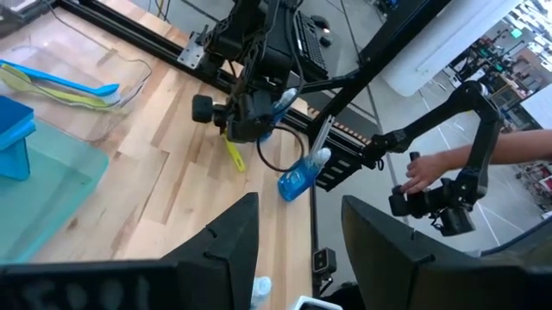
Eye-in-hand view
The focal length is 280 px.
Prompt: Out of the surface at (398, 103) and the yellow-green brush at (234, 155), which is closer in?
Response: The yellow-green brush at (234, 155)

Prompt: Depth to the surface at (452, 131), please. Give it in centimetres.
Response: About 441.8 centimetres

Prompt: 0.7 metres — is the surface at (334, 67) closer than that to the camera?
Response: No

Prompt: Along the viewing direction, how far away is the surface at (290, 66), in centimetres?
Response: About 49.3 centimetres

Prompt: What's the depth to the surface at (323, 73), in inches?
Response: About 40.4 inches

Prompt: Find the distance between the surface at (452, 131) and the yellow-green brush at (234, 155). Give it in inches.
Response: About 186.8 inches

